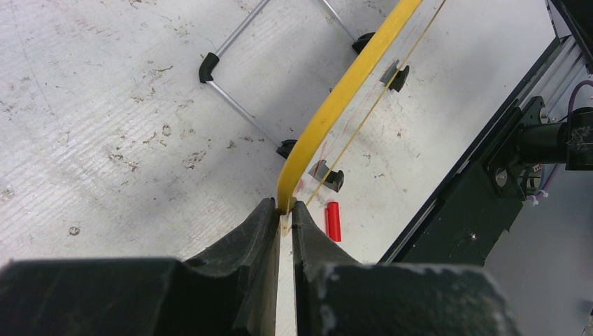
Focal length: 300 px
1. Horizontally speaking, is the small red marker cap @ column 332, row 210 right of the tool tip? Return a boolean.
True
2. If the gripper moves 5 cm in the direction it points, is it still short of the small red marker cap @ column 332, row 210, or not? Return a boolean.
True
